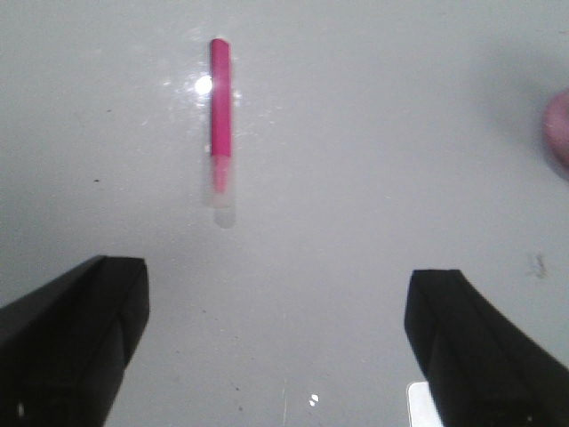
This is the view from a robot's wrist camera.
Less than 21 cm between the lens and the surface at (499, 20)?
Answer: no
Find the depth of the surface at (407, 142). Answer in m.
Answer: I'd estimate 0.332 m.
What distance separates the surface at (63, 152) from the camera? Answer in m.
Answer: Somewhere near 0.320 m.
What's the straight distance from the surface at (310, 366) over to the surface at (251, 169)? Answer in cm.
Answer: About 14.2 cm, straight-line.
